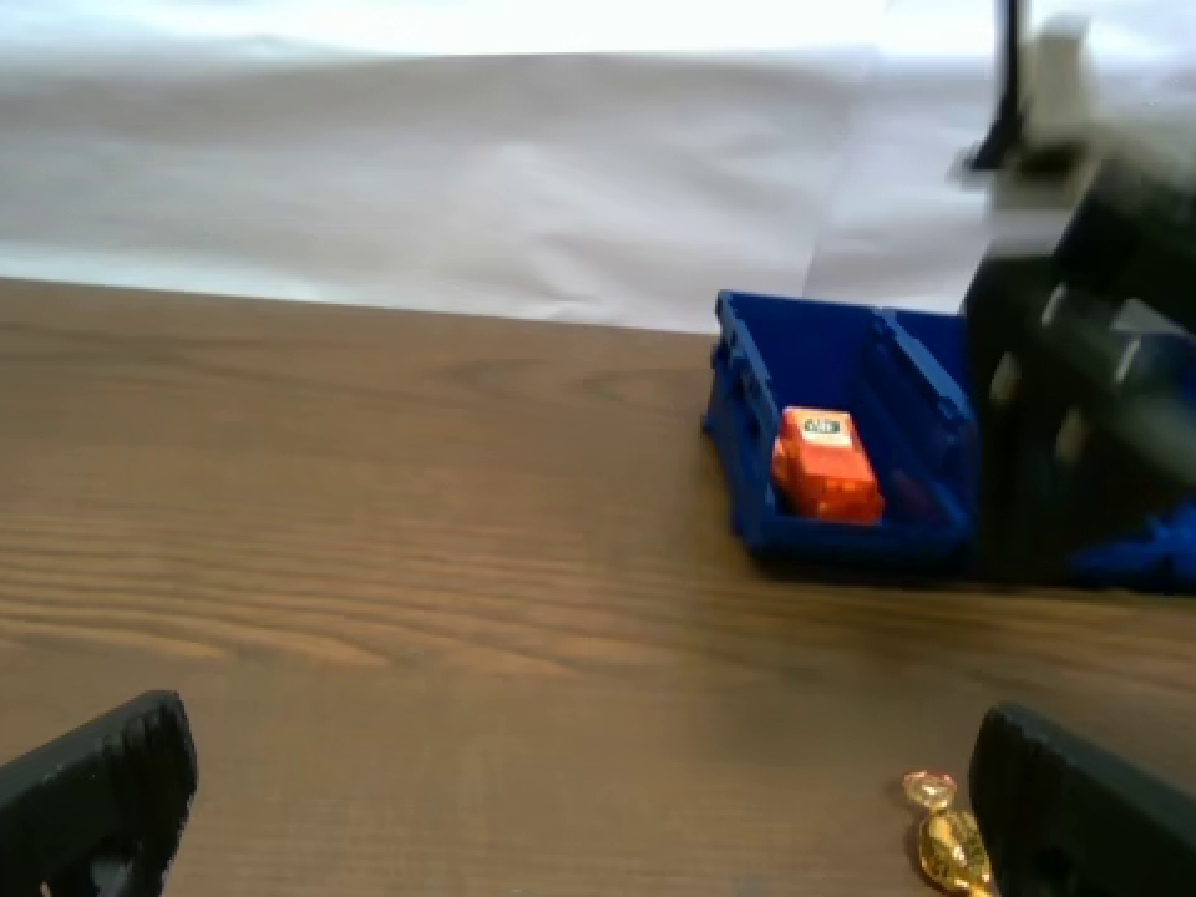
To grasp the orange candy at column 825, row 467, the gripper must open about 46 millimetres.
